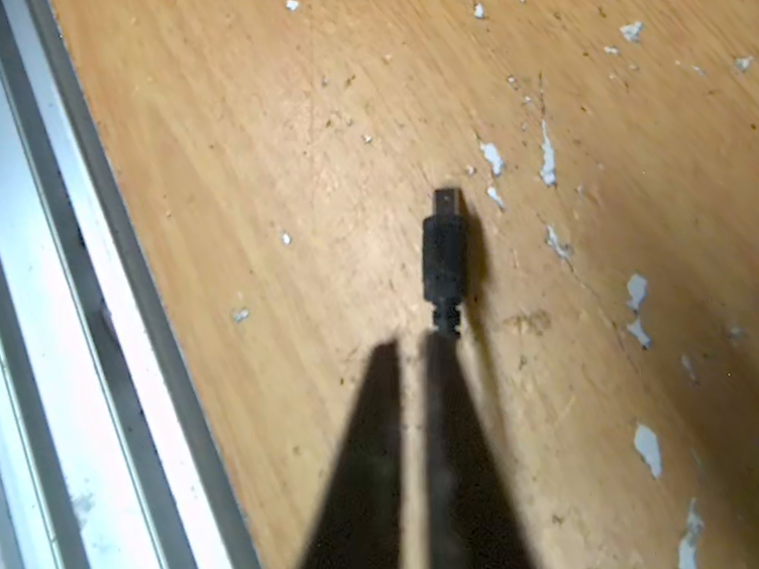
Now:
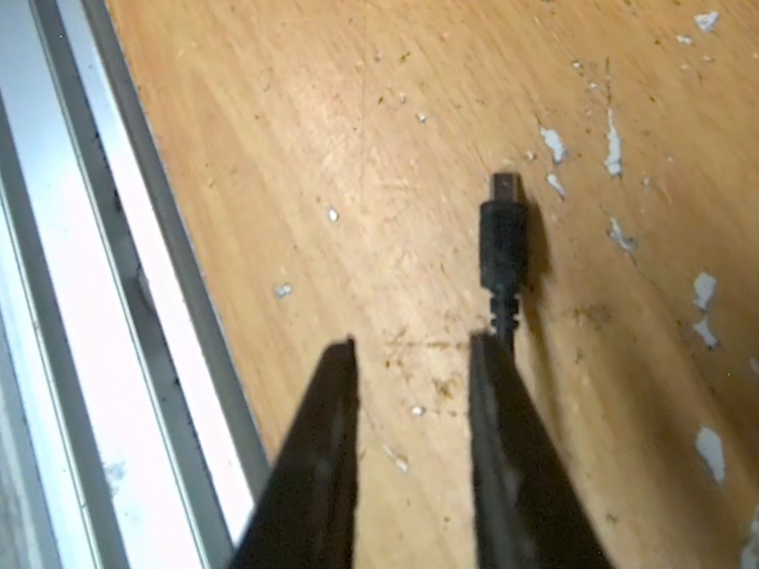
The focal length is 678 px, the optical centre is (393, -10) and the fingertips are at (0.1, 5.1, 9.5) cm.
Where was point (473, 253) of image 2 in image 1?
[418, 268]
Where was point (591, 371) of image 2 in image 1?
[534, 377]
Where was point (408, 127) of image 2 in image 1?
[355, 149]
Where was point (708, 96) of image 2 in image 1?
[634, 103]
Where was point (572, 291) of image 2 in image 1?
[514, 299]
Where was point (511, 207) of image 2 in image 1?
[452, 220]
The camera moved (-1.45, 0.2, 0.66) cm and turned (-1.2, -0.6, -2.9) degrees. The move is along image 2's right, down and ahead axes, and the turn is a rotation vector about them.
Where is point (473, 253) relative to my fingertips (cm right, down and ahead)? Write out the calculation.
Same point in image 1: (418, 268)
Lens distortion: small
Without the rotation = (418, 268) rotated by (1.2, 0.6, 2.9) degrees = (411, 253)
Disparity in x = 411 - 473 = -62 px
Pixels from centre = 411 - 393 = 18 px
Depth = (focal length · move right - pixels from centre · move ahead) / disparity = (678 · (-1.45) - 18 · 0.66) / (-62) = (-983.1 - 11.88) / (-62) = -994.98 / (-62) = 16.0 cm
Right of the camera ≈ 1.9 cm
Down from the camera ≈ 5.8 cm
From the fingertips = (right, down, depth) - fingertips = (1.9, 5.8, 16.0) - (0.1, 5.1, 9.5) = (1.8, 0.7, 6.5) cm
Between the fingers? no
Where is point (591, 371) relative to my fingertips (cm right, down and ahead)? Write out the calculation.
Same point in image 1: (534, 377)
Lens distortion: small
Without the rotation = (534, 377) rotated by (1.2, 0.6, 2.9) degrees = (520, 366)
Disparity in x = 520 - 591 = -71 px
Pixels from centre = 520 - 393 = 127 px
Depth = (focal length · move right - pixels from centre · move ahead) / disparity = (678 · (-1.45) - 127 · 0.66) / (-71) = (-983.1 - 83.82) / (-71) = -1066.92 / (-71) = 15.0 cm
Right of the camera ≈ 4.4 cm
Down from the camera ≈ 7.8 cm
From the fingertips = (right, down, depth) - fingertips = (4.4, 7.8, 15.0) - (0.1, 5.1, 9.5) = (4.3, 2.7, 5.5) cm
Between the fingers? no
